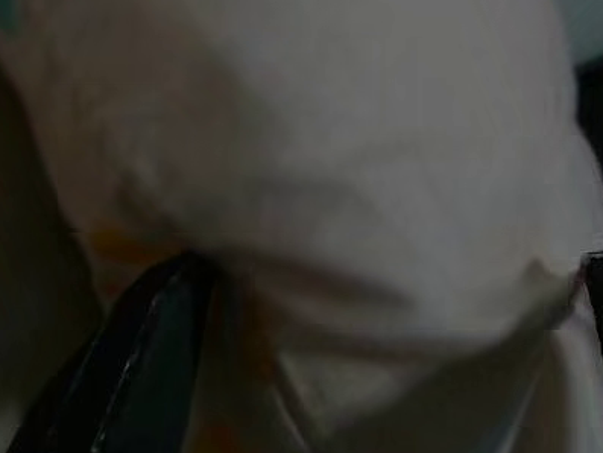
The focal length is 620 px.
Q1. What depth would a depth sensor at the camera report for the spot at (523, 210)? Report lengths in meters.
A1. 0.102

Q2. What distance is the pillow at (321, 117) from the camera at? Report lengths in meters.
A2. 0.081

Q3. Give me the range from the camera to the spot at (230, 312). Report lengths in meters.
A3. 0.094

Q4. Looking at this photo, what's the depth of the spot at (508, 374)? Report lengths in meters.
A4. 0.097

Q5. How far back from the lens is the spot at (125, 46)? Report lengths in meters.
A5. 0.084

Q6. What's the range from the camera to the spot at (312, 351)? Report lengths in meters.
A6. 0.091

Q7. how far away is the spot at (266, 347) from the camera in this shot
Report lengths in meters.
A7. 0.092

